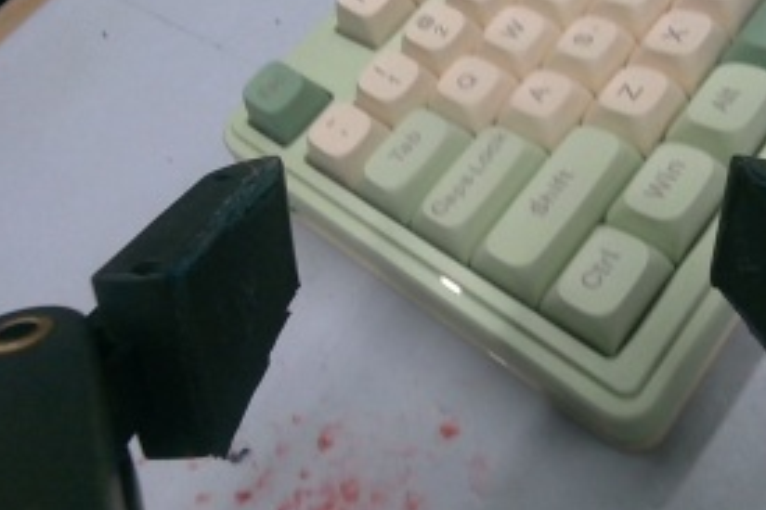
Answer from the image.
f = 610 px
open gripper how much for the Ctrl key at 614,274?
1.6 centimeters
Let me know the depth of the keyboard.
14.6 centimeters
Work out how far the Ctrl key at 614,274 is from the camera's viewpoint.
11.6 centimeters
